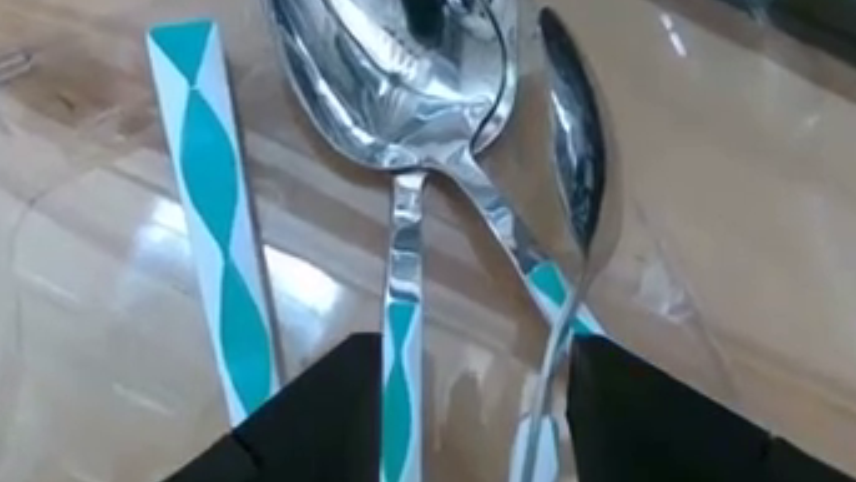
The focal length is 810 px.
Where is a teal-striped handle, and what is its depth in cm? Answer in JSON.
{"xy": [185, 43], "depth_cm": 15.8}
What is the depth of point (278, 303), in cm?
14.8
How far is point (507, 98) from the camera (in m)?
0.148
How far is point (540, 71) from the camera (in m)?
0.149
